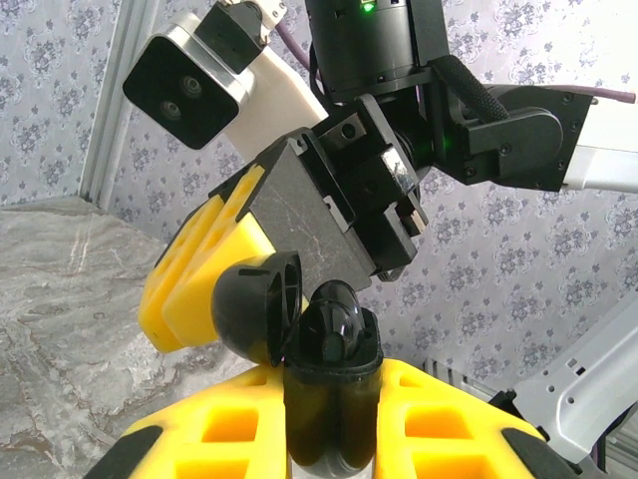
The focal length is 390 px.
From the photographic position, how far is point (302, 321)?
81 millimetres

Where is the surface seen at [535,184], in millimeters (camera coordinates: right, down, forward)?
(127, -34, 234)

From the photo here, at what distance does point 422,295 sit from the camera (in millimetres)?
697

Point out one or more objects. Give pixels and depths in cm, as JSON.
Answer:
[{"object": "black charging case", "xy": [329, 384], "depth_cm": 7.2}]

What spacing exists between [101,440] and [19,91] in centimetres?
53.0

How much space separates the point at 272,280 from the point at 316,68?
179 mm

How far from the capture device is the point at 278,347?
81mm

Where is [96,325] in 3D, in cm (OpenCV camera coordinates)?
(-26.8, 10.1, 45.6)

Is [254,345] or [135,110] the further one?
[135,110]

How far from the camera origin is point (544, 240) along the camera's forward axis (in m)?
0.633

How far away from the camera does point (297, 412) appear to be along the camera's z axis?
68 mm

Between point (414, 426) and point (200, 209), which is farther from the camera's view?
point (200, 209)

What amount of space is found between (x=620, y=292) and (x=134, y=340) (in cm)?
72.6

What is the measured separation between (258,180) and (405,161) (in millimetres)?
60

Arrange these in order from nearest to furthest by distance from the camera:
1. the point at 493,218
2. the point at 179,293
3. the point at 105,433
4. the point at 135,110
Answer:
the point at 179,293 → the point at 105,433 → the point at 493,218 → the point at 135,110

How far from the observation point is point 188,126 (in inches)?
6.64

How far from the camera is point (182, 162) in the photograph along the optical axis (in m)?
0.747

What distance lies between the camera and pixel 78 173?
75.0 centimetres
